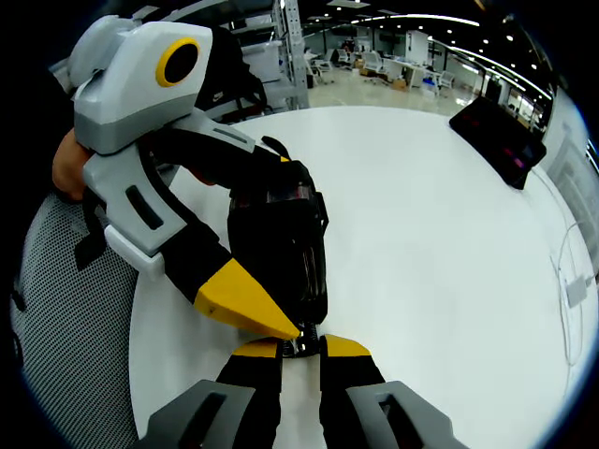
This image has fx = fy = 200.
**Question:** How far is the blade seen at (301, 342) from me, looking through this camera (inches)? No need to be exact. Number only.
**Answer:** 4

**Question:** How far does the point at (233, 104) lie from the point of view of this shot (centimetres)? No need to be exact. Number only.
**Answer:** 72

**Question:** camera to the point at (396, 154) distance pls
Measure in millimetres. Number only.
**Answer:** 238

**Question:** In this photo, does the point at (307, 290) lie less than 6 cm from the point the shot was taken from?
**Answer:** No.

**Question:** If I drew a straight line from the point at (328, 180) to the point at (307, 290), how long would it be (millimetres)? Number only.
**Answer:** 149

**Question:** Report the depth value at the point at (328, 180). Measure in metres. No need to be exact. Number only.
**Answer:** 0.21

